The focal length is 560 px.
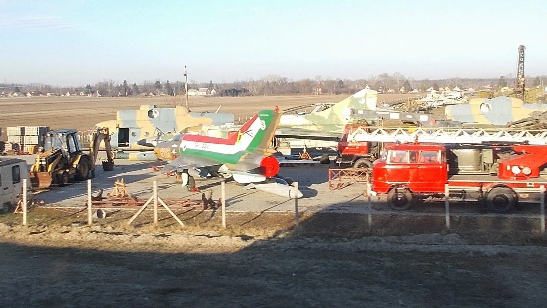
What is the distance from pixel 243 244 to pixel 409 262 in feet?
13.5

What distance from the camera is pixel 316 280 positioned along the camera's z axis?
1107cm

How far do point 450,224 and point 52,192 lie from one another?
15.3 m

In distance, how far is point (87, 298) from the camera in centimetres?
984

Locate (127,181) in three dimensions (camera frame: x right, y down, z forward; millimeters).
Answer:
(-6651, 1250, 25488)

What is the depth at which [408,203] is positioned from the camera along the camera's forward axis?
17.9 m

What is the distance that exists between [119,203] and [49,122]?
5723 cm

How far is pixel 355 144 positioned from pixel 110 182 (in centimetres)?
1122

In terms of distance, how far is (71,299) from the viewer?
9.80 metres

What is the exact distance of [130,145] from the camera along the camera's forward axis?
33.2 metres

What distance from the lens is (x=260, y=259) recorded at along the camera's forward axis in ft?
41.7

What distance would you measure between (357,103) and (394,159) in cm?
1662

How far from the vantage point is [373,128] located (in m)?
21.3

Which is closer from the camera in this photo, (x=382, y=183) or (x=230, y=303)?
(x=230, y=303)

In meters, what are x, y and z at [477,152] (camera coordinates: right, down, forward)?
(7.11, -0.04, 19.72)

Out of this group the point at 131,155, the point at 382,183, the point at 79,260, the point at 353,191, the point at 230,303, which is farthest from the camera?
the point at 131,155

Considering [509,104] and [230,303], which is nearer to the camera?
[230,303]

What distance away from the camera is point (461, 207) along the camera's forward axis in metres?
18.6

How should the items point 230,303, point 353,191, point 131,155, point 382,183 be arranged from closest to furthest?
1. point 230,303
2. point 382,183
3. point 353,191
4. point 131,155

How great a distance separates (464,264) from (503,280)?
4.04 ft

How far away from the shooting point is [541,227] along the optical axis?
15266mm

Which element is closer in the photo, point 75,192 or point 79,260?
point 79,260

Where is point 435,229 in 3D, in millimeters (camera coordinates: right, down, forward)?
(4470, 2083, 15573)
